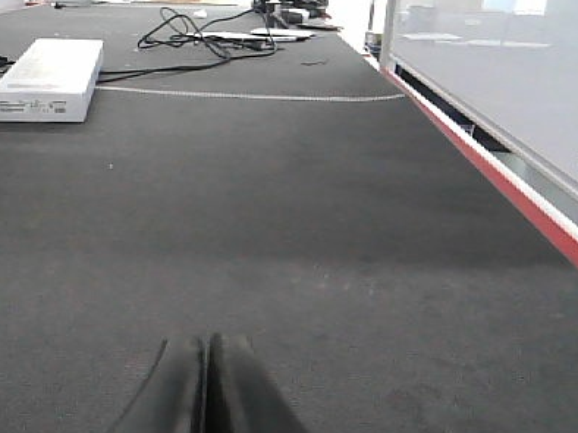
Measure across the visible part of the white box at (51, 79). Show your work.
Real span: about 14.5 cm
Edges: (0, 79), (96, 79)
Span in pixels = 96 - 0 = 96 px
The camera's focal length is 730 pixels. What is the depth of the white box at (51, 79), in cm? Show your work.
Distance = focal length * real span / span in pixels = 730 * 14.5 / 96 = 110.3 cm
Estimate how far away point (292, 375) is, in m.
0.458
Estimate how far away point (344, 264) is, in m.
0.621
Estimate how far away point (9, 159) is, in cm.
88.4
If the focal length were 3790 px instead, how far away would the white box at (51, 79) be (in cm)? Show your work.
Distance = focal length * real span / span in pixels = 3790 * 14.5 / 96 = 572.4 cm
